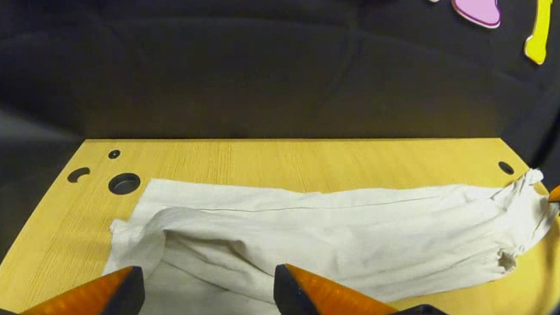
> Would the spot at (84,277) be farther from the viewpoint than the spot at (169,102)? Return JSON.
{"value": false}
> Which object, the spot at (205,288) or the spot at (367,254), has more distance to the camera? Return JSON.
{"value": "spot at (367,254)"}
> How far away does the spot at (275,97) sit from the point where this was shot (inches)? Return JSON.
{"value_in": 16.8}
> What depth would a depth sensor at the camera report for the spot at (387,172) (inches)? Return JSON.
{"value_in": 19.4}
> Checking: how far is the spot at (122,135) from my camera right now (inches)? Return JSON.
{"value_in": 18.0}
